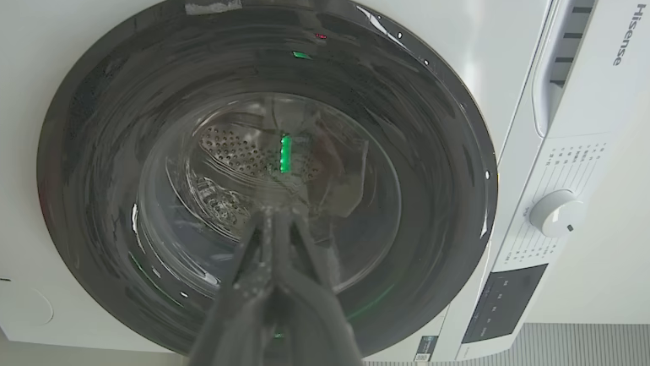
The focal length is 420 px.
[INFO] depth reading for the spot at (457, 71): 405 millimetres
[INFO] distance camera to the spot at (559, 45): 409 millimetres
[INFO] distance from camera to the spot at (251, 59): 373 millimetres
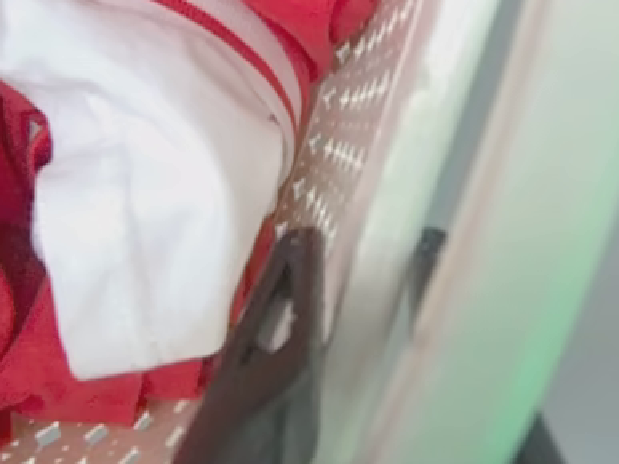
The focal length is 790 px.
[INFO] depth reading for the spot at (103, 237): 159 millimetres
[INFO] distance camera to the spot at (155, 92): 155 millimetres
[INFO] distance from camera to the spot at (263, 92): 168 millimetres
